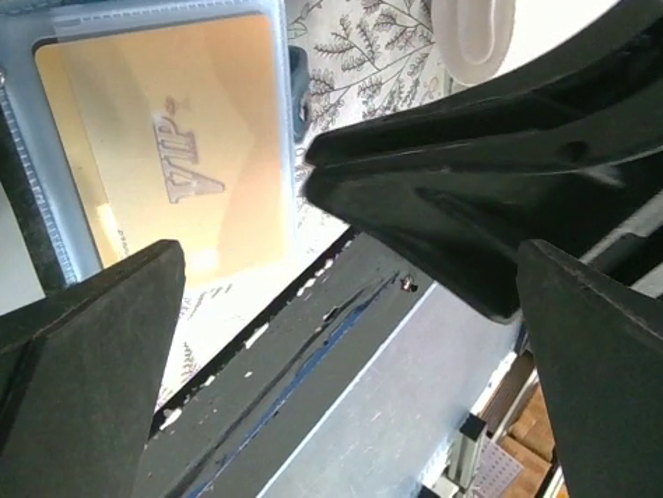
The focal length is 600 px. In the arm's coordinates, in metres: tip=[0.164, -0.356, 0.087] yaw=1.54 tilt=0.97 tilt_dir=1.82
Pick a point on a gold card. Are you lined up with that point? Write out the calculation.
Gold card: at (167, 102)
Where the gripper would land if it went straight down: (223, 178)
Offset right in the image ≈ -0.009 m
Offset up in the image ≈ 0.027 m
Image right, in the arm's axes = (cos(yaw), sin(yaw)) = (cos(1.54), sin(1.54)) = (0.031, 1.000)
Image up, in the arm's axes = (-sin(yaw), cos(yaw)) = (-1.000, 0.031)
Move = offset right * image right + offset up * image up = -0.009 * (0.031, 1.000) + 0.027 * (-1.000, 0.031) = (-0.027, -0.008) m
New position = tip + move = (0.164, -0.356) + (-0.027, -0.008) = (0.137, -0.364) m
Length of the move = sqrt((-0.027)^2 + (-0.008)^2) = 0.028 m
Lined up (within 0.02 m)? 0.028 >= 0.02, so no
